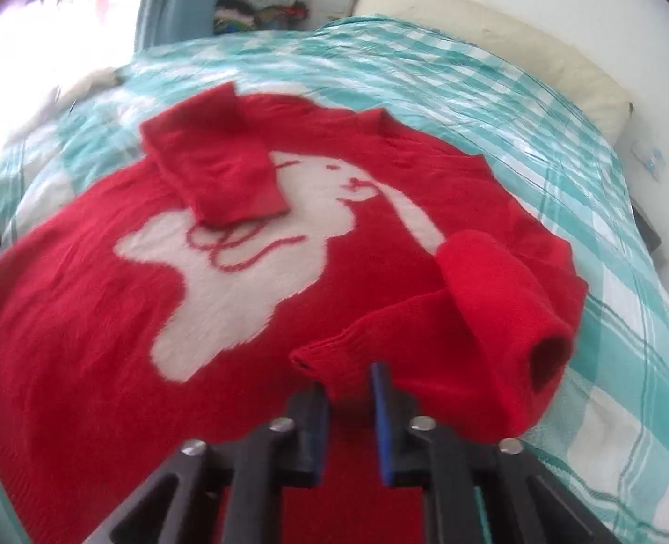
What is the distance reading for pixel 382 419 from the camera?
0.08 meters

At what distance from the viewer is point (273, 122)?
270mm

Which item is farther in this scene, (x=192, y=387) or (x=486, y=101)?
(x=486, y=101)

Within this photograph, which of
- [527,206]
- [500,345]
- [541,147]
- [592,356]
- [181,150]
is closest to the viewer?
[500,345]

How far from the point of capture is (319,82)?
16.08 inches

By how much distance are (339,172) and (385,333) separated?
15.2 centimetres

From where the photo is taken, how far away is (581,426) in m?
0.12

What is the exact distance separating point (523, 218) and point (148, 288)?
28.9cm

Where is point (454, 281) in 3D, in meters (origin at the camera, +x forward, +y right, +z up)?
(0.146, 0.065, -0.004)

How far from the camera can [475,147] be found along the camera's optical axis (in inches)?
13.05

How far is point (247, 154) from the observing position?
223 millimetres

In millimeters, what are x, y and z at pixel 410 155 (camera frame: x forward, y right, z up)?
(262, 74, 116)

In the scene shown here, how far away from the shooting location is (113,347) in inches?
4.13

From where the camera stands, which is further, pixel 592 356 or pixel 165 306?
pixel 592 356

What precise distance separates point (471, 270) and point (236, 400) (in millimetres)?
129

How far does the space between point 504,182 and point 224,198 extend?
0.957 feet

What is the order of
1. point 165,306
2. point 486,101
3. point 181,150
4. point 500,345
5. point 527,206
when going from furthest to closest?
point 486,101, point 527,206, point 181,150, point 165,306, point 500,345

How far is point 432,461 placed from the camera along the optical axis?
0.06 m

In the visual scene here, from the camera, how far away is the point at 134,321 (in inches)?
4.58

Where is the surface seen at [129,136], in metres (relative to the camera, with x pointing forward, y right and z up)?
(0.260, -0.253, 0.173)

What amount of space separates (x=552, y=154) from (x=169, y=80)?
34.86 inches

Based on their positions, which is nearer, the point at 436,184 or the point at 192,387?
the point at 192,387

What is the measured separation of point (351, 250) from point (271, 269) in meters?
0.05
